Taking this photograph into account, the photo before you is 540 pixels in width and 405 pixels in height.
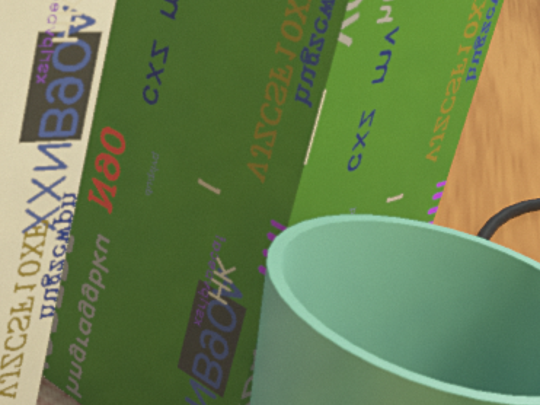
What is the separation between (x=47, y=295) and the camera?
30.8cm

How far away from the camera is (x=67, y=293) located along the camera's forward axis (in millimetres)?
387

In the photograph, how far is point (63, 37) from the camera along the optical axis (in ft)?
0.917

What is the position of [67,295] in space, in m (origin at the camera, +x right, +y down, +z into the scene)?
(-0.056, 0.026, 0.387)

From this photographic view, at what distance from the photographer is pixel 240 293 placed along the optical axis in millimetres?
347

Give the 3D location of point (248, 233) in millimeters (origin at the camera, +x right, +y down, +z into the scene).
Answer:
(-5, 8, 342)

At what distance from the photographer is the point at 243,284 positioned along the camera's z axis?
34.6cm

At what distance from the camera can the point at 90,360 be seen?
0.386 metres

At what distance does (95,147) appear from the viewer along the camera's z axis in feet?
1.215

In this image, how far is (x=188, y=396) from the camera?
0.364 m

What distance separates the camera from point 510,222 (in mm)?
600

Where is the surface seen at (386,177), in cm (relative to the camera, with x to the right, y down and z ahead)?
(3.0, -0.6, 36.1)
